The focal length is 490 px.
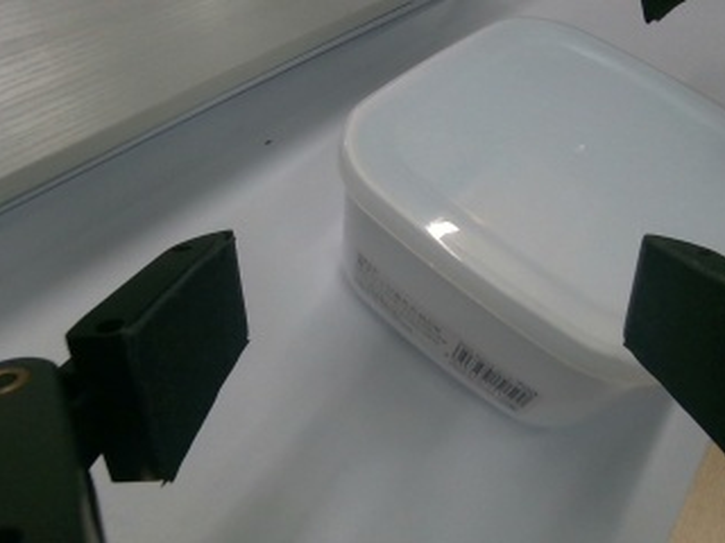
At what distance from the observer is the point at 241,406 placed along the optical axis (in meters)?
0.156

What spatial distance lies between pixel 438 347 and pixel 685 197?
8.4 cm

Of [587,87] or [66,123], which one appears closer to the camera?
[587,87]

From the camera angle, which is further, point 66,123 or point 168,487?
point 66,123

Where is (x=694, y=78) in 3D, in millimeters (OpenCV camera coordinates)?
(212, -124, 295)

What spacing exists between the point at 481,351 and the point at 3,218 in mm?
174

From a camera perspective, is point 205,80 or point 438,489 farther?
point 205,80

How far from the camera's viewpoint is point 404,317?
16.0 cm

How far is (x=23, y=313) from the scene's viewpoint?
0.167 meters

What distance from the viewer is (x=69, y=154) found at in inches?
7.51

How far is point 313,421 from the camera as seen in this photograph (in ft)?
0.507

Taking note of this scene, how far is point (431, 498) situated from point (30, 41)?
243 mm

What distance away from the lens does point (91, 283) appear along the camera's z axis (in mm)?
174

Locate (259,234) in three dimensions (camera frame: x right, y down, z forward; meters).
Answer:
(-0.039, -0.014, 0.193)

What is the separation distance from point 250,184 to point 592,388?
15.0cm

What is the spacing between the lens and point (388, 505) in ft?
0.468

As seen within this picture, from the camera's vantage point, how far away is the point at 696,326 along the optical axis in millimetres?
69
